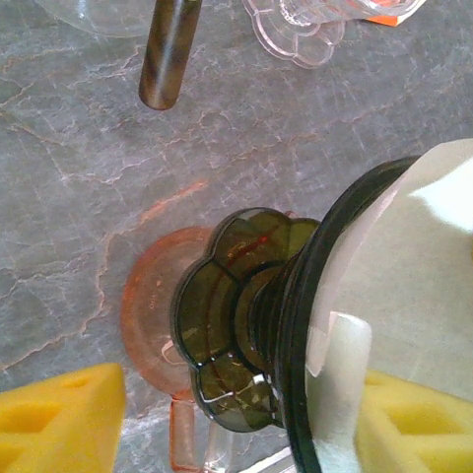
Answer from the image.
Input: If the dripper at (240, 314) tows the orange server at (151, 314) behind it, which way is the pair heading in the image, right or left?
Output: Right
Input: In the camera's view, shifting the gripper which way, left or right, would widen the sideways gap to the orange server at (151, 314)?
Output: Right
